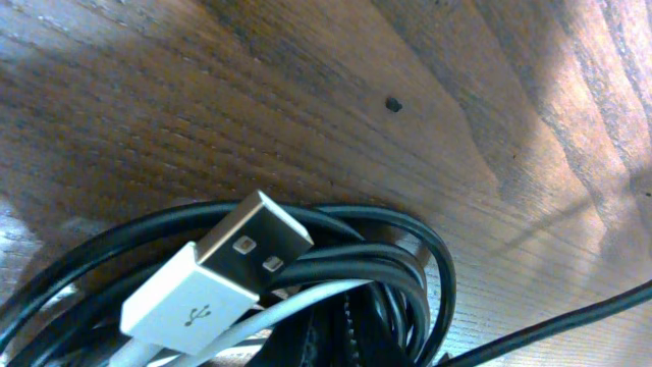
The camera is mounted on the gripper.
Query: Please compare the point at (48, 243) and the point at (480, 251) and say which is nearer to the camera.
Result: The point at (48, 243)
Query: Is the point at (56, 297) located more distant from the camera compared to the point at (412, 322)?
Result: No
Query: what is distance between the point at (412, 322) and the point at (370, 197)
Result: 4.1 cm
